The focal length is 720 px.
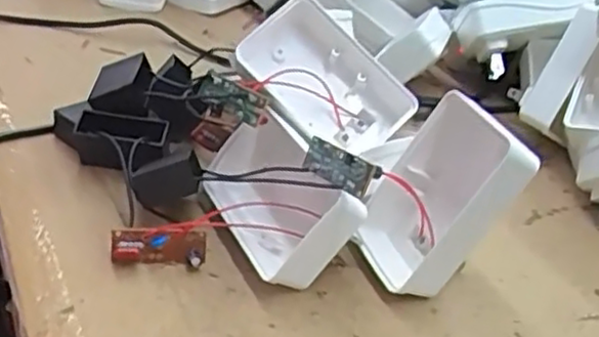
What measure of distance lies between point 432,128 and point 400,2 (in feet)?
1.009

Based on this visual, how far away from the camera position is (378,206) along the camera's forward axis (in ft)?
1.240

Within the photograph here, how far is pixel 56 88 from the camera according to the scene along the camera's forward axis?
1.705 feet

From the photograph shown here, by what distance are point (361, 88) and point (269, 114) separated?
0.065 metres

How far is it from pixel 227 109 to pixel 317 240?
0.089 meters

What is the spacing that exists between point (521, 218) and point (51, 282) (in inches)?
10.33

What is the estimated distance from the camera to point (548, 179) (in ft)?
1.529

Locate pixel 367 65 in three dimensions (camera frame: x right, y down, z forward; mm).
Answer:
(37, -56, 395)

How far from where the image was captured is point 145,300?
1.061 feet

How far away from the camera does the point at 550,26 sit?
511 mm

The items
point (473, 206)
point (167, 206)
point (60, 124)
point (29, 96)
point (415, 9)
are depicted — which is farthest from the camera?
point (415, 9)

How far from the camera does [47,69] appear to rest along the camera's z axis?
0.522 meters

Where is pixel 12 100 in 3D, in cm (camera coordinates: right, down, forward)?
(-20.9, -4.9, 52.1)

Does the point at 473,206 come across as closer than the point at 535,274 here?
Yes

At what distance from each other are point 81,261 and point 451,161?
0.185 metres

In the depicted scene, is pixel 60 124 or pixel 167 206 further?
pixel 60 124

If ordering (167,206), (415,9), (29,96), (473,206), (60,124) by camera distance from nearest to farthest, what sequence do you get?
(473,206) → (167,206) → (60,124) → (29,96) → (415,9)

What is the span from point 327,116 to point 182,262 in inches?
4.61

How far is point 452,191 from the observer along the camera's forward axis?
1.182 feet

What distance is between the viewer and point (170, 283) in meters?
0.336

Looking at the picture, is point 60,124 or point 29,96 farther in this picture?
point 29,96

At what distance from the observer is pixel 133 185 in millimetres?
361

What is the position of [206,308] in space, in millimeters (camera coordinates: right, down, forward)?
(-42, 63, 324)
